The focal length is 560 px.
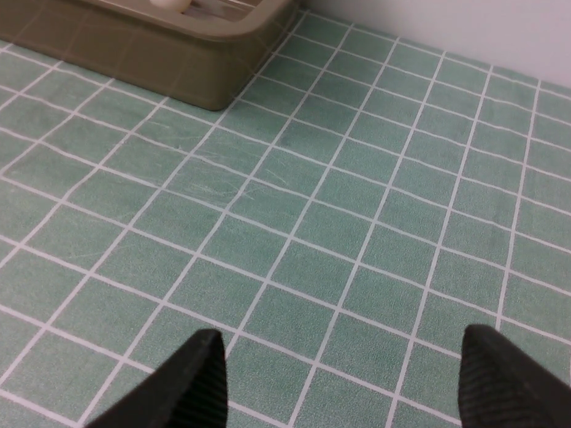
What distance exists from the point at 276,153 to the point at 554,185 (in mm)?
229

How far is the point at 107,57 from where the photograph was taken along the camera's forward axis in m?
0.454

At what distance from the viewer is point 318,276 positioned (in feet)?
1.190

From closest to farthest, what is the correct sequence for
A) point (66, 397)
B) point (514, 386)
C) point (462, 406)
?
point (514, 386), point (462, 406), point (66, 397)

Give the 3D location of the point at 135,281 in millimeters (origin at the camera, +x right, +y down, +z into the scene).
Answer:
(-91, 41, 348)

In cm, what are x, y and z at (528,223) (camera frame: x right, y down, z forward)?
(18.6, 0.7, 41.4)

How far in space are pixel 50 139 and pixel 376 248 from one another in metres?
0.252

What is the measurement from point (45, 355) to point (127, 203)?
11.7 cm

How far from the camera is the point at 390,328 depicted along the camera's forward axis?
0.340m

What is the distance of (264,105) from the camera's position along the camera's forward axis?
18.91 inches

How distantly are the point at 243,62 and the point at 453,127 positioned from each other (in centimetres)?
19.1

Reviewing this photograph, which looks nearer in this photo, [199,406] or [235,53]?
[199,406]

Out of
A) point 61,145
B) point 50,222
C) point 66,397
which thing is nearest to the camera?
point 66,397

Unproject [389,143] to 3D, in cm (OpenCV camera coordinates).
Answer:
(8.8, -6.0, 46.4)

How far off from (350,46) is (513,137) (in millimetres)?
186

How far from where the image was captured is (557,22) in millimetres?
510

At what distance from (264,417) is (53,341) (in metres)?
0.124

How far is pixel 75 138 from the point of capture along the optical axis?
0.429 metres

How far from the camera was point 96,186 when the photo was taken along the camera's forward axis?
39.8 centimetres

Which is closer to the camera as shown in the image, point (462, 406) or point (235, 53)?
point (462, 406)

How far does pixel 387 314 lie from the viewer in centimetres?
34.6

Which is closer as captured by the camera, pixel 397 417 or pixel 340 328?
pixel 397 417

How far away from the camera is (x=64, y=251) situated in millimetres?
360
